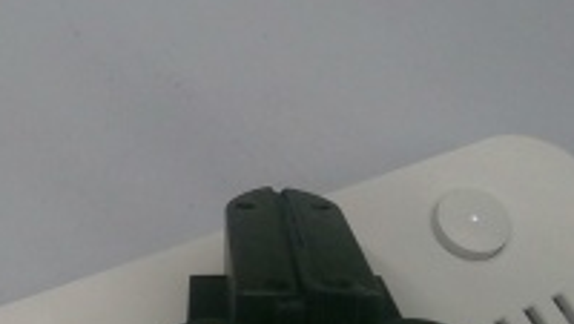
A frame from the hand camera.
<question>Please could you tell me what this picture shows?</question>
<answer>It shows a black gripper over a white object that has a round white raised part and some dark slots, with a plain grey surface behind it.</answer>
<question>Report the depth value at pixel (239, 78). [cm]</question>
<answer>18.1</answer>
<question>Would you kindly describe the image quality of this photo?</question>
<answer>Soft, slightly blurry and rather dim</answer>
<question>I'd like the distance from the camera to pixel (196, 162). [cm]</question>
<answer>16.3</answer>
<question>Distance of pixel (239, 78) relative to the point at (552, 291) (cm)?</question>
<answer>10.0</answer>
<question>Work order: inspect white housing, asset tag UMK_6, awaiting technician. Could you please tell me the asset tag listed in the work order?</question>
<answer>UMK_6</answer>
<question>How much more remote from the camera is pixel (173, 207) than the point at (552, 291) (cm)?</question>
<answer>3.5</answer>
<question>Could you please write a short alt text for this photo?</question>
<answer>A black gripper in front of a white object with a rounded corner, against a plain grey background.</answer>
